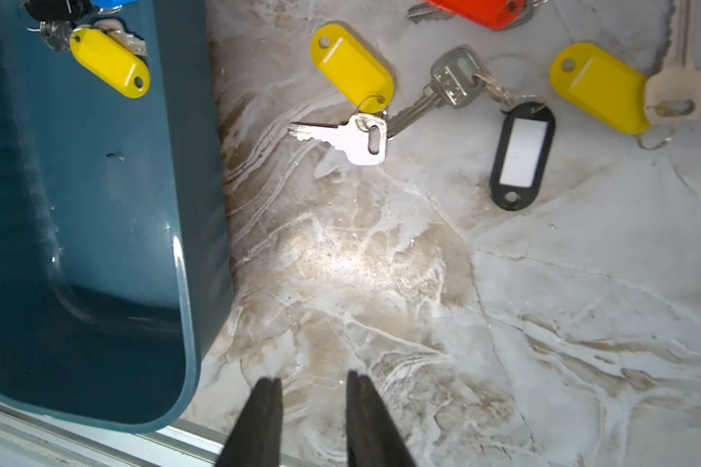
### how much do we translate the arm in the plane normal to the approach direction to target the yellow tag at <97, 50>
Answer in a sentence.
The alignment correction needed for the yellow tag at <97, 50> in the gripper's frame is 123 millimeters to the left and 56 millimeters up.

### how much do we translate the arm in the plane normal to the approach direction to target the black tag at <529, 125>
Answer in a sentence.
The alignment correction needed for the black tag at <529, 125> in the gripper's frame is 97 millimeters to the right and 33 millimeters up.

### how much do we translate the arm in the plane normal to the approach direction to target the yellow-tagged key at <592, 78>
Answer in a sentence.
The alignment correction needed for the yellow-tagged key at <592, 78> in the gripper's frame is 119 millimeters to the right and 53 millimeters up.

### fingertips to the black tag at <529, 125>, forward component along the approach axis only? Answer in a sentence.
The gripper's remaining advance to be level with the black tag at <529, 125> is 103 millimeters.

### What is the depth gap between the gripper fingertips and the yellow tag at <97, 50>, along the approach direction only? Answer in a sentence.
The approach depth from the fingertips to the yellow tag at <97, 50> is about 154 millimeters.

